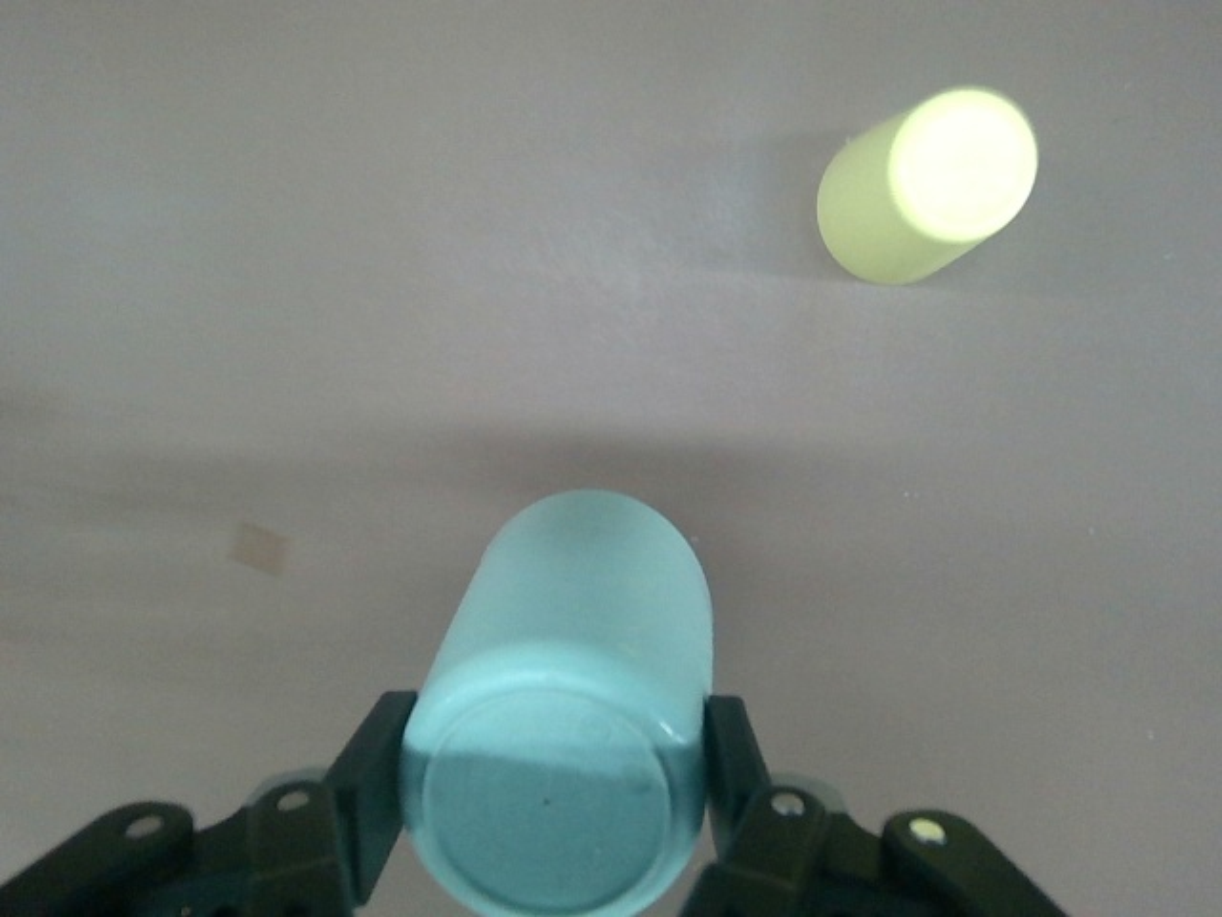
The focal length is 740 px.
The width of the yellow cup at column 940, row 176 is 0.06 metres.
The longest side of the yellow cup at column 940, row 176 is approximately 0.10 metres.
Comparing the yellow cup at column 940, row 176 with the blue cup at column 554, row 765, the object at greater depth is the yellow cup.
